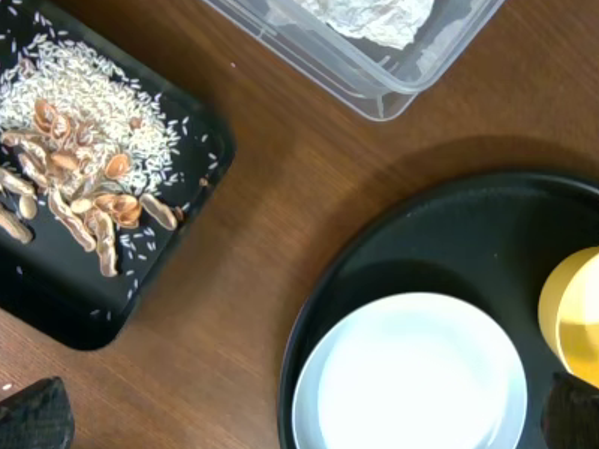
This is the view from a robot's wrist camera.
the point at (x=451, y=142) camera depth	37.6 cm.
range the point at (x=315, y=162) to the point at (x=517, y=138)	16.3 cm.
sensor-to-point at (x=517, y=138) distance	38.1 cm.
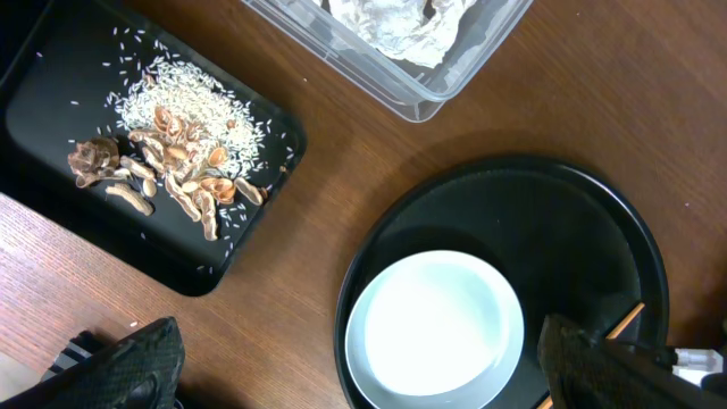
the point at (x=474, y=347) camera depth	39.8 cm.
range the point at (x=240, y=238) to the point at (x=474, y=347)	27.1 cm.
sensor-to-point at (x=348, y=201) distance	37.1 cm.
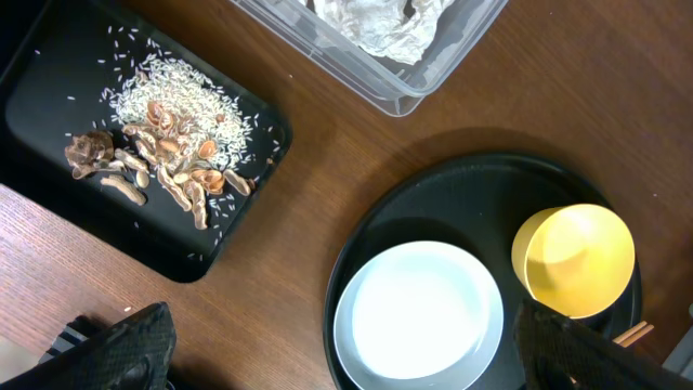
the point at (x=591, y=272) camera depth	38.6 cm.
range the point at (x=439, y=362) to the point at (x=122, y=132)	41.4 cm.
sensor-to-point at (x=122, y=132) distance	33.7 cm.
